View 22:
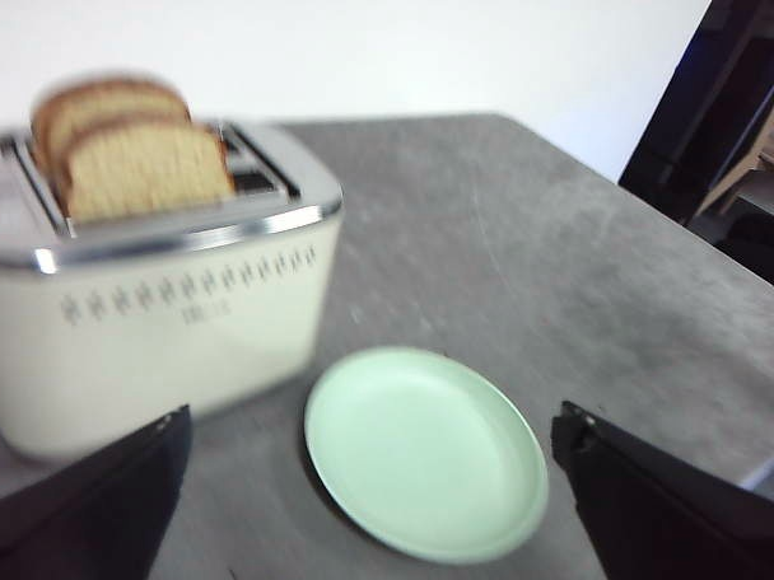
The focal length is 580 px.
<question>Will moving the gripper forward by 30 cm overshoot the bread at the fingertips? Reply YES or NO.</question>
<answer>YES</answer>
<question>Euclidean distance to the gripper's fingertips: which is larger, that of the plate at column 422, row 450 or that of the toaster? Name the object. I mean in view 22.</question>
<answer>The plate</answer>
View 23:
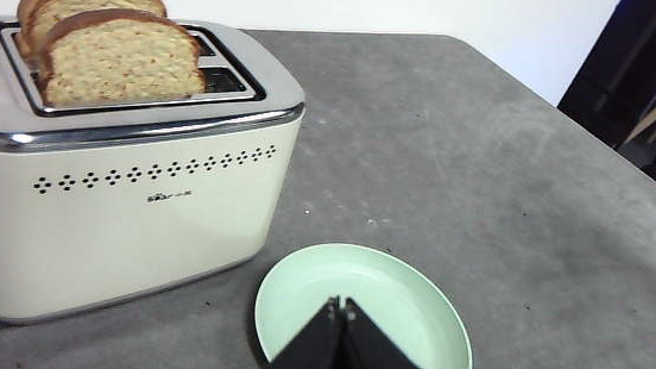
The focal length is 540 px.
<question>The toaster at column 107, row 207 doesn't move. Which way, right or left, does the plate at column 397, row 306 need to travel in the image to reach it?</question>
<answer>Left</answer>
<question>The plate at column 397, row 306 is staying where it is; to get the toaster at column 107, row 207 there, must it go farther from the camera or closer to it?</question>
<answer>Farther</answer>
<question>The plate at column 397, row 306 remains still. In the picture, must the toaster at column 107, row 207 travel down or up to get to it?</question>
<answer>Down</answer>
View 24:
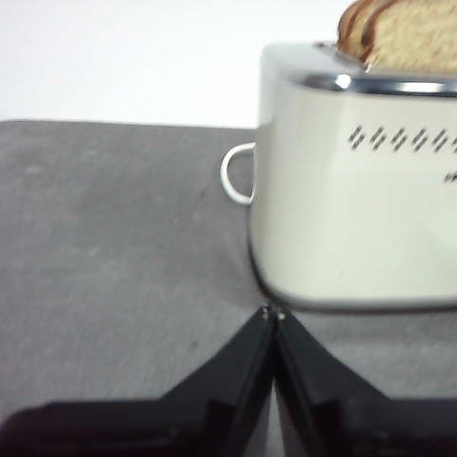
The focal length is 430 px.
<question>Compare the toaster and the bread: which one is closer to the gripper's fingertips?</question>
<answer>The toaster</answer>
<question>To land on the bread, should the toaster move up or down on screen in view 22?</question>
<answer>Up</answer>
